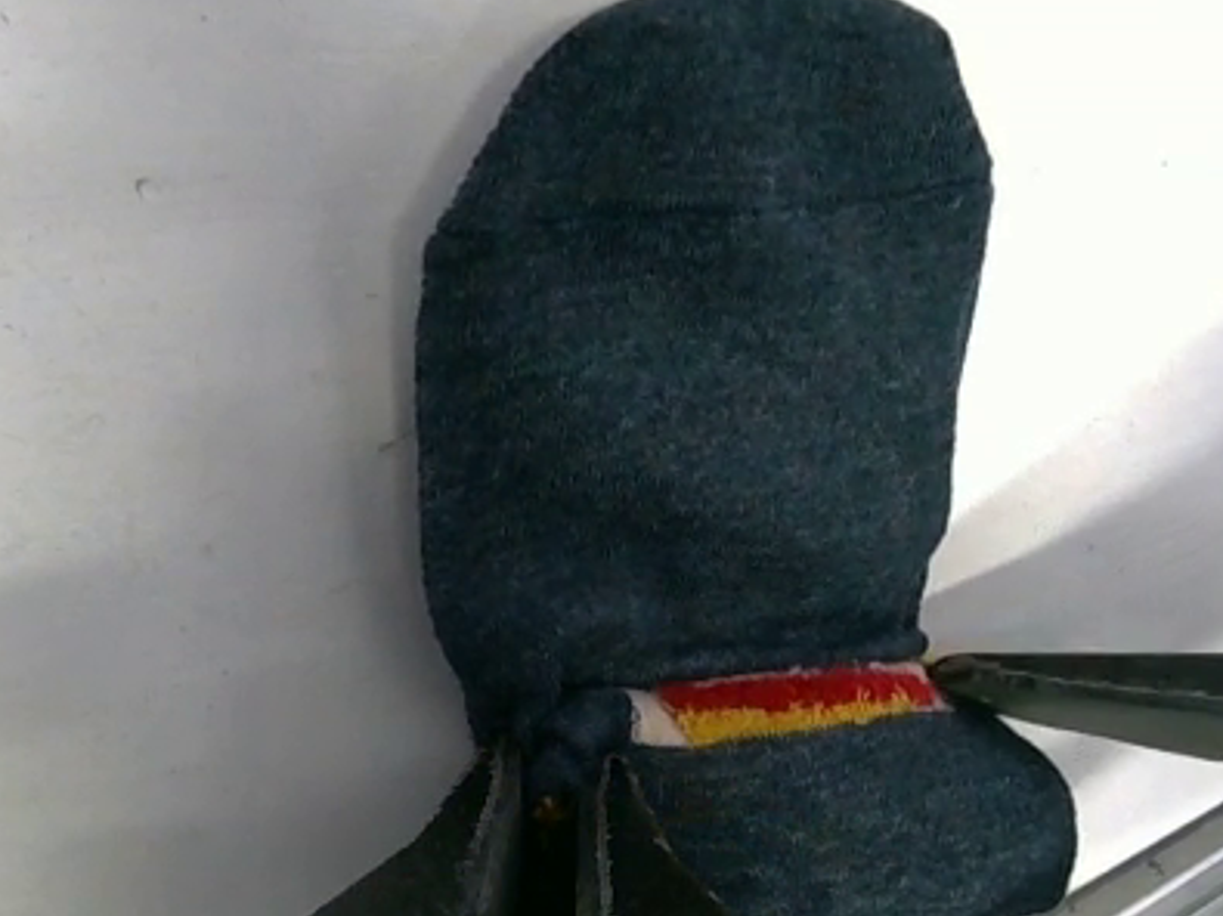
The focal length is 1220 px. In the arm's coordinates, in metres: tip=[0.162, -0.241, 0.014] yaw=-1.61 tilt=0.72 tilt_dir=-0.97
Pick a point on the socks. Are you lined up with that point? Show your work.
Socks: pixel (707, 471)
Going straight down, the gripper lands at: (518, 740)
Error right in the picture ≈ 0.022 m
Error up in the picture ≈ 0.035 m
Picture right, in the arm's axes = (cos(yaw), sin(yaw)) = (cos(-1.61), sin(-1.61)) = (-0.039, -0.999)
Picture up, in the arm's axes = (-sin(yaw), cos(yaw)) = (0.999, -0.039)
Move = error right * picture right + error up * picture up = 0.022 * (-0.039, -0.999) + 0.035 * (0.999, -0.039) = (0.034, -0.023) m
Goal = tip + move = (0.162, -0.241) + (0.034, -0.023) = (0.196, -0.264) m
Length of the move = sqrt(0.034^2 + (-0.023)^2) = 0.041 m
Lined up (within 0.02 m)? 0.041 >= 0.02, so no
